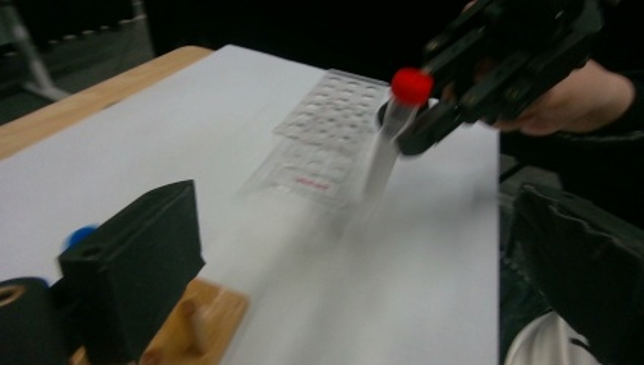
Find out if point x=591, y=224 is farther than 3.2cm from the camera Yes.
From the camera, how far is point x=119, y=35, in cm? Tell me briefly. Seen from the camera, point x=119, y=35 lies at a depth of 212.0cm.
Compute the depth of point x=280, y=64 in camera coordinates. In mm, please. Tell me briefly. Point x=280, y=64 has a depth from the camera of 587mm.
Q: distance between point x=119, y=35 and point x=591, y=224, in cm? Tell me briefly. The straight-line distance between point x=119, y=35 and point x=591, y=224 is 264.9cm.
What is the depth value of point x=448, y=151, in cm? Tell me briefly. From the lens, point x=448, y=151 is about 44.0cm away.
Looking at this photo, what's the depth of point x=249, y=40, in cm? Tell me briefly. The distance from the camera to point x=249, y=40 is 122.1cm.
